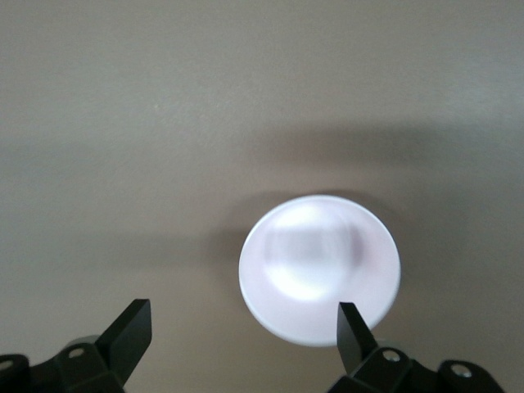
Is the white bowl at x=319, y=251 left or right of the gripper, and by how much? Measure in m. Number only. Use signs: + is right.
0.058
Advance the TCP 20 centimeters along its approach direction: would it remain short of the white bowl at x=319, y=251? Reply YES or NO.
NO
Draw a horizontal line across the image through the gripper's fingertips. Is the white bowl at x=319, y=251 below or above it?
above
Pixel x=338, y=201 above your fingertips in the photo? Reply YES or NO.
YES
